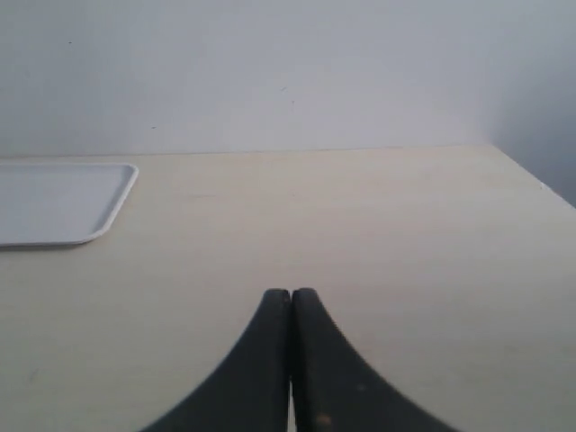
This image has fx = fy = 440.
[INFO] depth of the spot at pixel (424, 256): 48cm
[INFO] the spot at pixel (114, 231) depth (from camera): 50cm
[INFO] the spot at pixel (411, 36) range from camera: 64cm
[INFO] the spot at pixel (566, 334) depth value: 38cm
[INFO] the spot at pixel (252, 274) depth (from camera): 44cm
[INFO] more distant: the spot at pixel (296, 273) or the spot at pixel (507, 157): The spot at pixel (507, 157)
